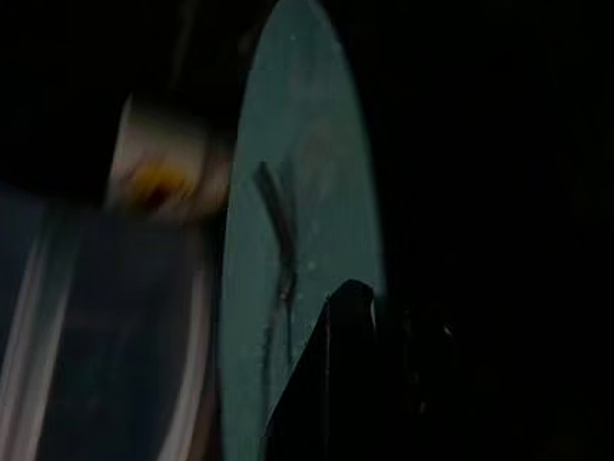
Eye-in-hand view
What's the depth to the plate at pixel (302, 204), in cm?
The plate at pixel (302, 204) sits about 18.6 centimetres away.
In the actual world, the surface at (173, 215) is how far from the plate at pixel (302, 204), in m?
0.227 metres
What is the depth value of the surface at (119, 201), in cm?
38.7 centimetres or so.
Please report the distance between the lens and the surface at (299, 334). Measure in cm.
The depth is 18.6 centimetres.
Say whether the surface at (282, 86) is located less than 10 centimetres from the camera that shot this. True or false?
false
